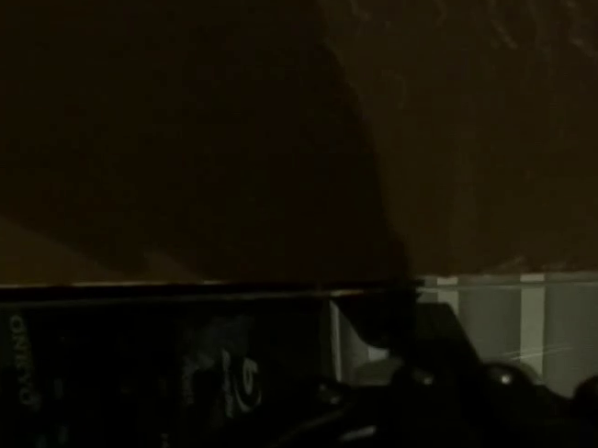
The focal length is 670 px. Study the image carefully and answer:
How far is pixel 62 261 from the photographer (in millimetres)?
164

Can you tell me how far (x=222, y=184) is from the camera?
0.161 metres

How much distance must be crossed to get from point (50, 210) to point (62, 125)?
0.068ft

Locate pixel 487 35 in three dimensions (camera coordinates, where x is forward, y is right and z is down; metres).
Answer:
(0.154, 0.042, -0.042)

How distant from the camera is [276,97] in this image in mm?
158

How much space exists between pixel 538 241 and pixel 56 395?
0.172 m

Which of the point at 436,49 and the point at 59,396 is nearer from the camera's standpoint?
the point at 436,49

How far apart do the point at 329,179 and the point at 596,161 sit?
2.42 inches

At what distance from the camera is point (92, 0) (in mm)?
160

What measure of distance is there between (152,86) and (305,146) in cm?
3.8

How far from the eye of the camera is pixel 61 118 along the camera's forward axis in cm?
16.2

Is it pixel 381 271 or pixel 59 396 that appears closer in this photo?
pixel 381 271

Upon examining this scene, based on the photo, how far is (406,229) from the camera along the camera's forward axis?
160 mm

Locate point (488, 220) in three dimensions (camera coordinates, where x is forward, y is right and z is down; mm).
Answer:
(159, 45, -1)

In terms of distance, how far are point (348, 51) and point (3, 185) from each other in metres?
0.088

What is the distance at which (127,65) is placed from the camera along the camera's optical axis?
160mm

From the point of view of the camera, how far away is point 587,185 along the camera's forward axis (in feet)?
0.514

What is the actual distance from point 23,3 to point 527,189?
125mm

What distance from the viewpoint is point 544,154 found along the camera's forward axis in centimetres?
15.6

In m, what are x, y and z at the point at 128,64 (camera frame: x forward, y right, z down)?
(0.160, -0.040, -0.037)

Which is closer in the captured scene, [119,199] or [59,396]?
[119,199]
